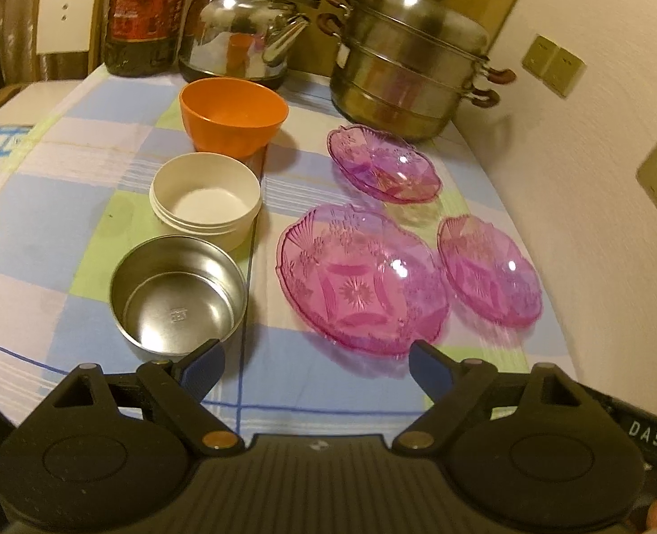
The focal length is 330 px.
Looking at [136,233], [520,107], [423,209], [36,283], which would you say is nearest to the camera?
[36,283]

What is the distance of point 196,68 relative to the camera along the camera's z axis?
0.49 meters

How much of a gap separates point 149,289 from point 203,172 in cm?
15.6

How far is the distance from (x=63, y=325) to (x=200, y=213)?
19.5 centimetres

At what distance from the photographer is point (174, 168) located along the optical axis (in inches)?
12.86

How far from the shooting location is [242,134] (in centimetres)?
36.7

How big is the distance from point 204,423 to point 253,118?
1.561ft

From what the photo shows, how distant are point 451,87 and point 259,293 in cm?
47.4

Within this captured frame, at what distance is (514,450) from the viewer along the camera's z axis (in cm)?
5.1

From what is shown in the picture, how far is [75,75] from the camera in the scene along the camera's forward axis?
1.07 metres

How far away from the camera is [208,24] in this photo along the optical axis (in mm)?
442

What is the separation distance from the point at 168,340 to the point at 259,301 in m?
0.09

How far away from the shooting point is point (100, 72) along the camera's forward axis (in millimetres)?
468

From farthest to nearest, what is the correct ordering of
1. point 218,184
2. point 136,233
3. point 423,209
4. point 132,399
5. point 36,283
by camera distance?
point 423,209
point 218,184
point 136,233
point 36,283
point 132,399

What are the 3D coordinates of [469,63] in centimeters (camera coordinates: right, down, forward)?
(24.6, -34.8, 45.9)

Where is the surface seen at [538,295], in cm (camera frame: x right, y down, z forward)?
(28.7, 4.0, 38.9)

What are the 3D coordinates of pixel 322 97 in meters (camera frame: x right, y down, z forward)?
(-0.010, -0.351, 0.626)

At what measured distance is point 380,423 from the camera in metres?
0.27

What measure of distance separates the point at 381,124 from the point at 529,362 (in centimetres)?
45.6

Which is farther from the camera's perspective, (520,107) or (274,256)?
(520,107)

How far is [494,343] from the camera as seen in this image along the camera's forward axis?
0.36m

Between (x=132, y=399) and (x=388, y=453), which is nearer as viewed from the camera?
(x=388, y=453)

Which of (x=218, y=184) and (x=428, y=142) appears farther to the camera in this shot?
(x=428, y=142)
